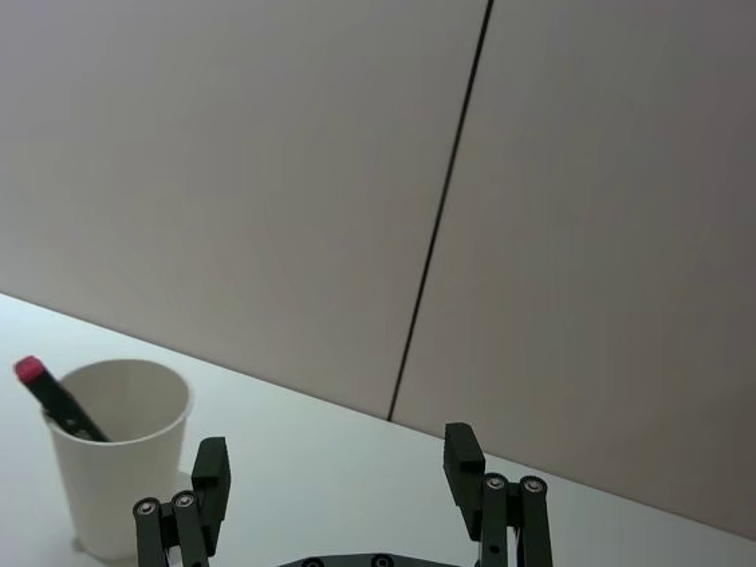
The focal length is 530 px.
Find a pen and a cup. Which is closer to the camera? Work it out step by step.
Pen: at (56, 401), depth ~ 29.9 cm
Cup: at (137, 401), depth ~ 37.0 cm
Comparison: 29.9 < 37.0
Closer: pen
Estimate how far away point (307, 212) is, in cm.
47.8
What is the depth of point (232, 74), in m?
0.452
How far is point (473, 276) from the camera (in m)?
0.449
